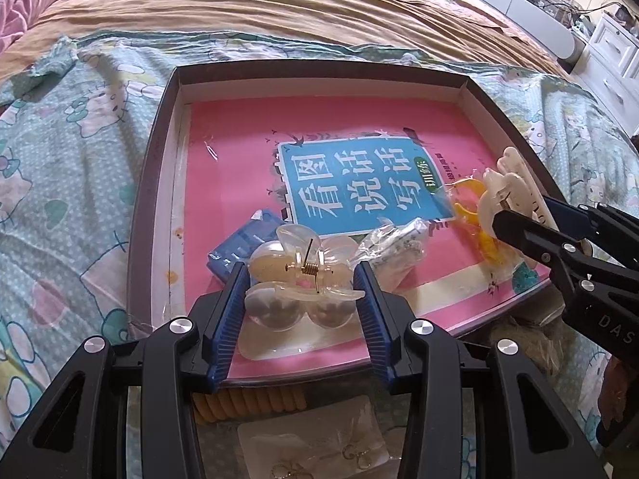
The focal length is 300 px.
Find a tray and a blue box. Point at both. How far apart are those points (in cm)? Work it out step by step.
Tray: at (155, 201), depth ≈ 15.5 cm
Blue box: at (242, 244), depth ≈ 14.1 cm
Difference across the image ≈ 5.8 cm
Depth difference = 15.5 − 14.1 = 1.4 cm
Distance = √(difference across the image² + depth difference²) = √(5.8² + 1.4²) = 6.0 cm
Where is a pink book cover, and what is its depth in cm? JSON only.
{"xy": [345, 143], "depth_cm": 22.8}
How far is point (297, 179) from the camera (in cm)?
20.0
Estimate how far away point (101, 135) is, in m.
0.212
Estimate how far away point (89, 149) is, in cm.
20.2
